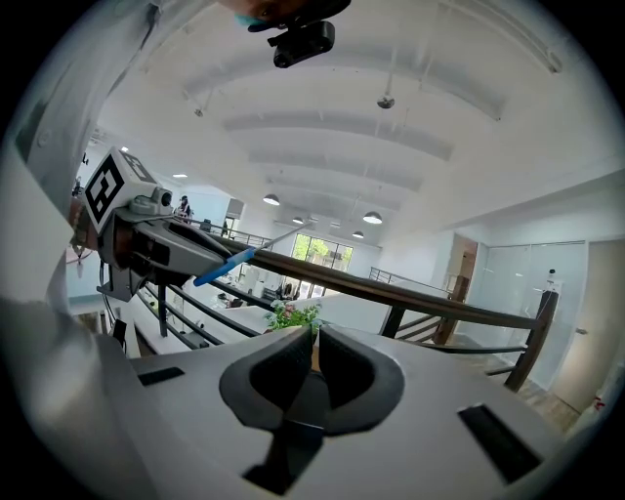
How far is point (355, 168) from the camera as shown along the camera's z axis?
3.69 meters

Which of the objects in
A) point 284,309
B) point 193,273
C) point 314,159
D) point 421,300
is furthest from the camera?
point 314,159

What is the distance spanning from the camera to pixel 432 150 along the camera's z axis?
92.71 inches

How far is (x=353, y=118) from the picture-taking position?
239.9 centimetres

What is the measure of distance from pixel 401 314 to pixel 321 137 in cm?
394.9

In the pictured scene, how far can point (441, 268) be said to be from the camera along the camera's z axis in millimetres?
2862

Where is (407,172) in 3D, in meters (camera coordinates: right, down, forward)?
(2.402, -2.063, 3.213)

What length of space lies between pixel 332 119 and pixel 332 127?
0.20 m

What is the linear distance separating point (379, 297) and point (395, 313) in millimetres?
104

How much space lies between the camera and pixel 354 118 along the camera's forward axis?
2383 millimetres

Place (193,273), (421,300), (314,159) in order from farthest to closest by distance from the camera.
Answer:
(314,159)
(421,300)
(193,273)

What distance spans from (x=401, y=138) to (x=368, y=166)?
1165mm

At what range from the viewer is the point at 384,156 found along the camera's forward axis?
9.988 feet

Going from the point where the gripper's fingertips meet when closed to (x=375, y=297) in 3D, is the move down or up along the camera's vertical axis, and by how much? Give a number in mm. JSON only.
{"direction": "down", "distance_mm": 140}

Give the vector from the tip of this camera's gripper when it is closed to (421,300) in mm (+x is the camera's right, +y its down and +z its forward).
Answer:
(472, 161, 445)

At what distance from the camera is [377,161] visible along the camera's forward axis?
3.27 metres

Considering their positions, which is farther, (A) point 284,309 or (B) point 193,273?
(A) point 284,309

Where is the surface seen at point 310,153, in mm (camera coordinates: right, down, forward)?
(-147, -2699, 3644)

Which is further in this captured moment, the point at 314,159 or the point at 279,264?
the point at 314,159

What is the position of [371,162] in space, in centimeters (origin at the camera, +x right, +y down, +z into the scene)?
(145.0, -229.9, 334.9)

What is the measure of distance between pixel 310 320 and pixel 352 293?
233 mm

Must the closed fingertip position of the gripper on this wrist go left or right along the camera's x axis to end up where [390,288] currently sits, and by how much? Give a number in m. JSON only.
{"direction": "right", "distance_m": 0.324}

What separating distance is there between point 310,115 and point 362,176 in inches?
84.36

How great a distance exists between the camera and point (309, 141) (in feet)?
10.68

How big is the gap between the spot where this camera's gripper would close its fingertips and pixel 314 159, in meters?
4.56

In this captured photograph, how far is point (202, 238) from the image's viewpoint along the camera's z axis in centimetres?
16.3

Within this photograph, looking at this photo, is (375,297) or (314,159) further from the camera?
(314,159)
